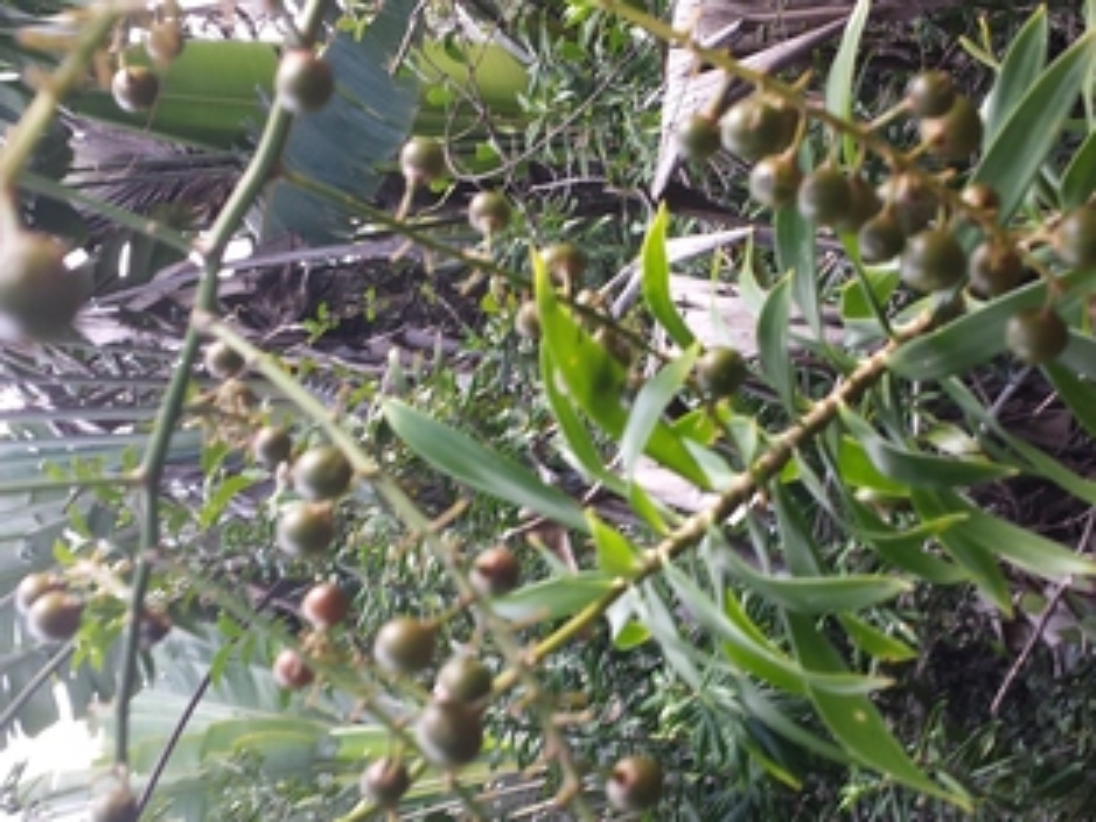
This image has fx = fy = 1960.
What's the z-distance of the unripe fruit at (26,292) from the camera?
12.7 in
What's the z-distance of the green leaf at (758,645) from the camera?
19.5 in
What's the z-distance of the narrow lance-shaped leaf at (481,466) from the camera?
21.0 in
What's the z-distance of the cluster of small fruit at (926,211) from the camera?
17.4 in
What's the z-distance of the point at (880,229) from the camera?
17.1 in
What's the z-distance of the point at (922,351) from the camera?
19.4 in
